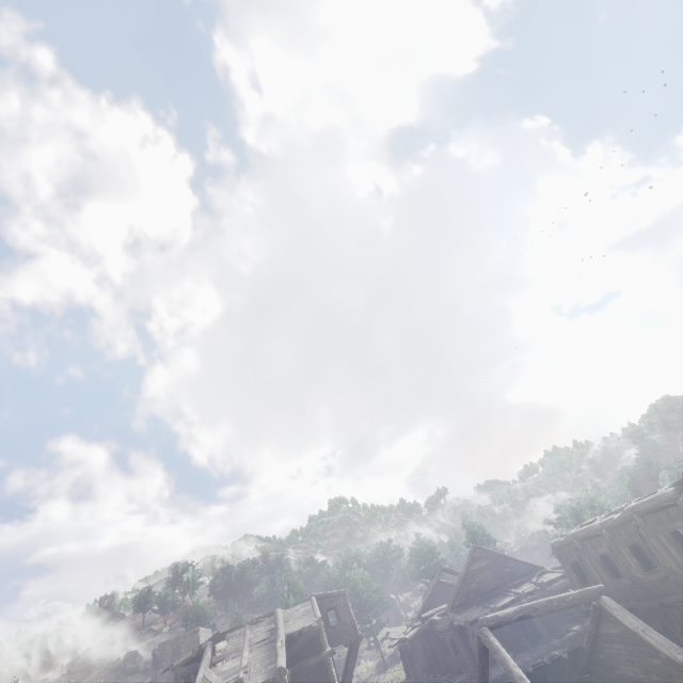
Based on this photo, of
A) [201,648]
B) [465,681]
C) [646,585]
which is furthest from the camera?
[201,648]

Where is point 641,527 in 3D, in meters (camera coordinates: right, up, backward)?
(11.87, -7.36, -13.49)

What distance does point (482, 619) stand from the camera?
42.4 ft

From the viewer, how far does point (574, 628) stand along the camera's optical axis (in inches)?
864

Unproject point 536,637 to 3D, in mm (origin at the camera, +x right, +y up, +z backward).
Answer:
(12921, -19647, -22656)

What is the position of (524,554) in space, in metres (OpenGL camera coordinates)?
(32.73, -38.07, -61.06)

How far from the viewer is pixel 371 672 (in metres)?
35.7

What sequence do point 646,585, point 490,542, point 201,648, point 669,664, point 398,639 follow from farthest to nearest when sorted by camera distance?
point 490,542
point 398,639
point 201,648
point 646,585
point 669,664

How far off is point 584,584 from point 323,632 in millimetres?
15169

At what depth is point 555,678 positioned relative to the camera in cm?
1449

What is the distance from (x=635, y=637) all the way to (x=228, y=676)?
19467 mm

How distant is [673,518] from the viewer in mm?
12273

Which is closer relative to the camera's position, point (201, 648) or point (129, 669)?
point (201, 648)

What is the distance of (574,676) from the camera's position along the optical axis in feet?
48.6

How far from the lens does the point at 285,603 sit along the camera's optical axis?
30.5 meters

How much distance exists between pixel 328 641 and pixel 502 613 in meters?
15.4

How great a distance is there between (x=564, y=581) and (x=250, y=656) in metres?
21.1

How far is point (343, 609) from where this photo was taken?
78.5 feet

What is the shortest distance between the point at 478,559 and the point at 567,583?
5.69m

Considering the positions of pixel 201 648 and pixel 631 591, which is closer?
pixel 631 591

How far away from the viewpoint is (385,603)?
1503 inches

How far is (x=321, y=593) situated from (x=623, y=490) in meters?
42.0

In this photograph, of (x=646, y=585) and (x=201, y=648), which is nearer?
(x=646, y=585)
